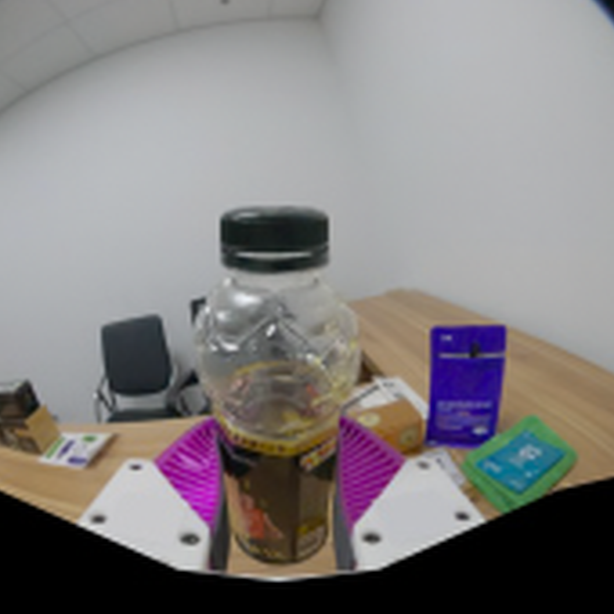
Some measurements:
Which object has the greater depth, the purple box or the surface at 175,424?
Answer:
surface at 175,424
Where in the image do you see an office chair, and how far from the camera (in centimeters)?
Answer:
139,362, 139 centimeters
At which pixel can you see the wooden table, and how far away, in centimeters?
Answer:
417,334, 95 centimeters
